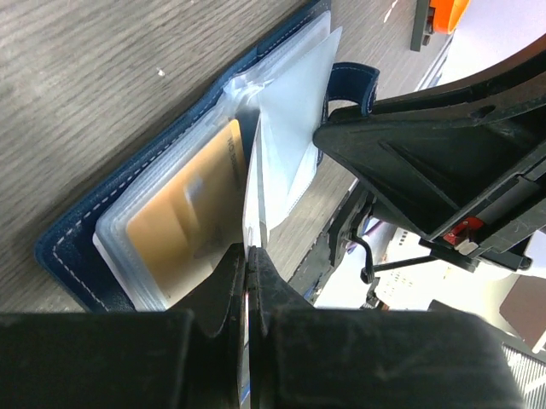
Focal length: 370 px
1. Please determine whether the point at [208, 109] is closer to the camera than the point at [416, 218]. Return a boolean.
true
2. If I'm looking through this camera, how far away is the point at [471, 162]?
17.0 centimeters
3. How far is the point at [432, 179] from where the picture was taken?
18.3 centimeters
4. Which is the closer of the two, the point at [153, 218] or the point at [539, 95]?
the point at [153, 218]
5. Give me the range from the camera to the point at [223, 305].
8.3 centimeters
